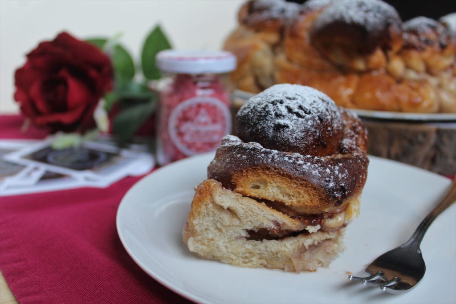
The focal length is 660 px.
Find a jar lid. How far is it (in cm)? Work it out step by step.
Position in the image: (196, 61)
Edge pixels: (156, 59), (235, 62)
Apparent size = sqrt((235 - 156)^2 + (62 - 59)^2) = 79 px
Real size ≈ 5.1 cm
Depth = focal length * real size / apparent size = 660 * 5.1 / 79 = 42.6 cm
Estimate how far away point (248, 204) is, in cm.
30.2
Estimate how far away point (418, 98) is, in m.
0.44
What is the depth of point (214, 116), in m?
0.43
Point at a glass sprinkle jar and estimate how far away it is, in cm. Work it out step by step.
Position in the image: (192, 102)
Edge pixels: (181, 158), (202, 50)
Apparent size = sqrt((202 - 181)^2 + (158 - 50)^2) = 110 px
Real size ≈ 7.3 cm
Depth = focal length * real size / apparent size = 660 * 7.3 / 110 = 43.8 cm
